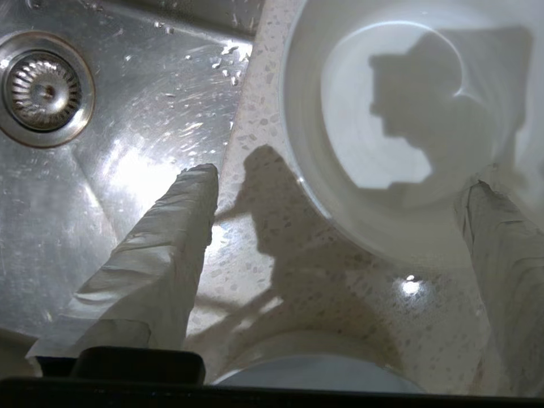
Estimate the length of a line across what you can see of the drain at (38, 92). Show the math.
Actual size ≈ 11.6 cm
Opposite edges: (38, 32), (38, 147)
Size in the image = 147 - 32 = 115 px
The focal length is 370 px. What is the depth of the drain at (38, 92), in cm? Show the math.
Depth = focal length * actual size / size in the image = 370 * 11.6 / 115 = 37.3 cm
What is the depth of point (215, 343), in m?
0.18
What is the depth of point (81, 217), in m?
0.39
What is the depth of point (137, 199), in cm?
38.5
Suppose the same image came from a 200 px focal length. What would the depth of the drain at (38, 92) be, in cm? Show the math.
Depth = focal length * actual size / size in the image = 200 * 11.6 / 115 = 20.2 cm
